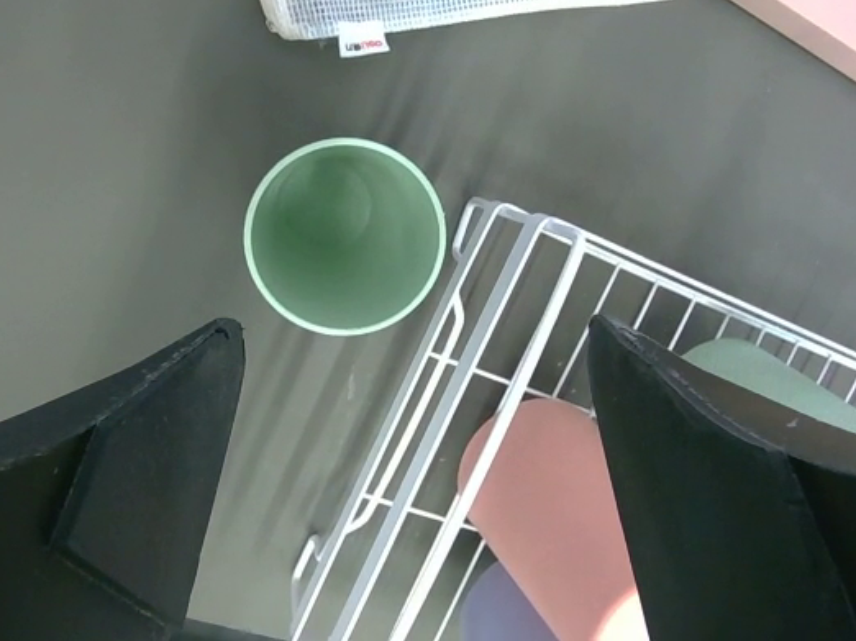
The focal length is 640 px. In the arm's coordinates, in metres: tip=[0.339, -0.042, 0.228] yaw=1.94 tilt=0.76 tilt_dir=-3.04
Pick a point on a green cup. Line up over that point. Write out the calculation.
Green cup: pixel (343, 228)
Where the gripper would land: (323, 234)
Error right in the picture ≈ 0.011 m
Error up in the picture ≈ 0.003 m
Picture right, in the arm's axes = (cos(yaw), sin(yaw)) = (cos(1.94), sin(1.94)) = (-0.361, 0.933)
Picture up, in the arm's axes = (-sin(yaw), cos(yaw)) = (-0.933, -0.361)
Move = error right · picture right + error up · picture up = 0.011 · (-0.361, 0.933) + 0.003 · (-0.933, -0.361) = (-0.007, 0.009) m
Goal = tip + move = (0.339, -0.042) + (-0.007, 0.009) = (0.332, -0.033) m
Distance to move = √((-0.007)² + 0.009²) = 0.011 m
Lined up before the move (within 0.02 m)? 0.011 < 0.02, so yes
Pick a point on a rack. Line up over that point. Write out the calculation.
Rack: pixel (537, 274)
Where the gripper would land: (323, 234)
Error right in the picture ≈ 0.125 m
Error up in the picture ≈ -0.028 m
Picture right, in the arm's axes = (cos(yaw), sin(yaw)) = (cos(1.94), sin(1.94)) = (-0.361, 0.933)
Picture up, in the arm's axes = (-sin(yaw), cos(yaw)) = (-0.933, -0.361)
Move = error right · picture right + error up · picture up = 0.125 · (-0.361, 0.933) + (-0.028) · (-0.933, -0.361) = (-0.019, 0.127) m
Goal = tip + move = (0.339, -0.042) + (-0.019, 0.127) = (0.320, 0.085) m
Distance to move = √((-0.019)² + 0.127²) = 0.128 m
Lined up before the move (within 0.02 m)? 0.128 ≥ 0.02, so no
